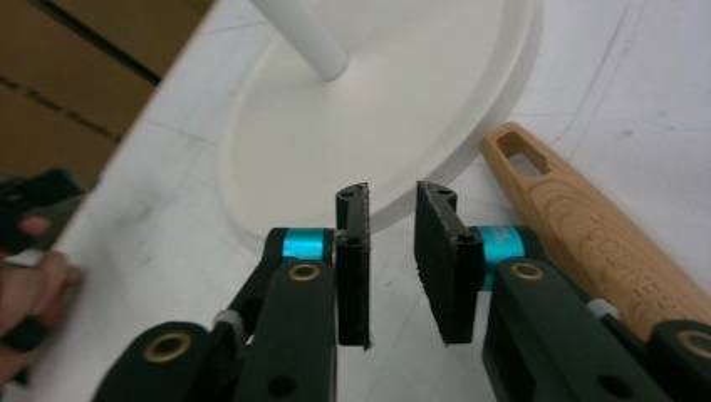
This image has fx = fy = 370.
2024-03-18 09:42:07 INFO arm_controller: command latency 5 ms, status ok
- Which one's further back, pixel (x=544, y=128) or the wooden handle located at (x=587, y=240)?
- pixel (x=544, y=128)
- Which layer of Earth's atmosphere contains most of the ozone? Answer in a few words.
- The stratosphere
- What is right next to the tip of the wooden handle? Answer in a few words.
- A round white base
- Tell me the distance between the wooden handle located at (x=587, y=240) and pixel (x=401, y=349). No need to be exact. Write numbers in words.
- seven centimetres
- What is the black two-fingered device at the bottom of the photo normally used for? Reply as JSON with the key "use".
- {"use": "gripping and picking up objects"}
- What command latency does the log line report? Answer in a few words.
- 5 ms
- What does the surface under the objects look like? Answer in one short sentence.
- It is a flat white surface with some faint marks and smudges.
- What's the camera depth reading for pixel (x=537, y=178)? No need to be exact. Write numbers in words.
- eleven centimetres
